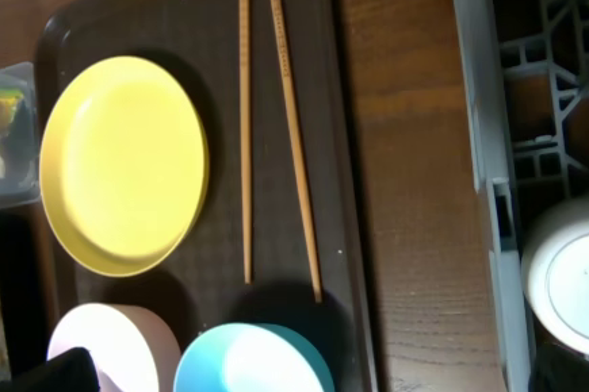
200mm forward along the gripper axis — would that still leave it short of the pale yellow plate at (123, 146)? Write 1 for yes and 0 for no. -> 1
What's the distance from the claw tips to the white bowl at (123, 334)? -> 321mm
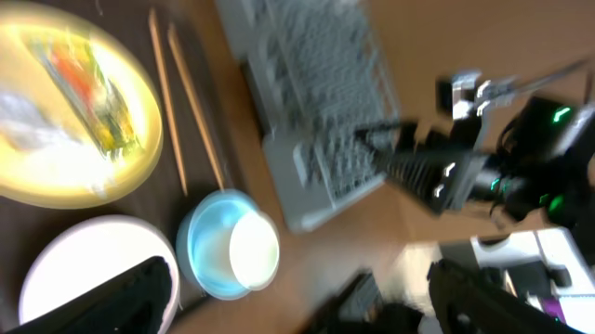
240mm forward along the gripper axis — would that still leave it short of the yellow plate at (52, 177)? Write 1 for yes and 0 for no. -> 0
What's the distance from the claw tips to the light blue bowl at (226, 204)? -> 309mm
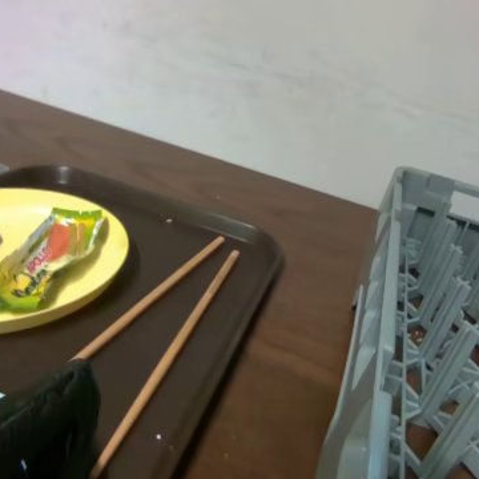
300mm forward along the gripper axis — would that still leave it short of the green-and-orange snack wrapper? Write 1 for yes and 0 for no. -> 0
